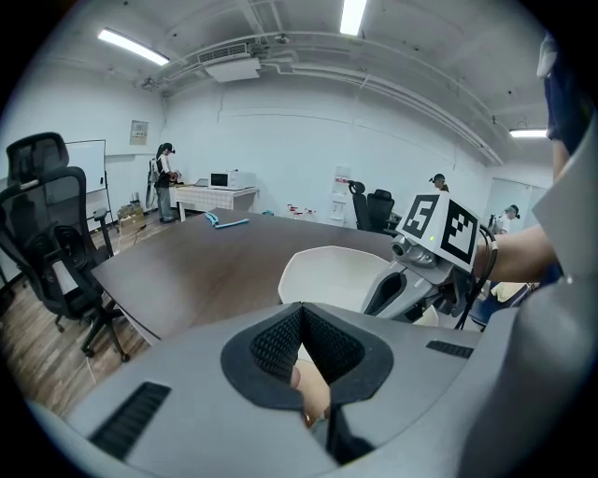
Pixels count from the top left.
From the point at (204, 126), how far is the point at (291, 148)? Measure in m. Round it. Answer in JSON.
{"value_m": 2.2}
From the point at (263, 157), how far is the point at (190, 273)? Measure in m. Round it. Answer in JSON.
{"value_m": 2.8}
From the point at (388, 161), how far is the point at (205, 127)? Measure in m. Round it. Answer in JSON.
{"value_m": 4.0}
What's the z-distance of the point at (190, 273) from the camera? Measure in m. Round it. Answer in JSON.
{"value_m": 0.3}
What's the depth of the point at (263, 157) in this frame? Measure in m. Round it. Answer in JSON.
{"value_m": 2.5}
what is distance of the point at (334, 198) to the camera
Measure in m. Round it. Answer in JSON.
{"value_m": 2.5}
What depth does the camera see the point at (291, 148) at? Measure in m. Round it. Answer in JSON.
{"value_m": 2.5}
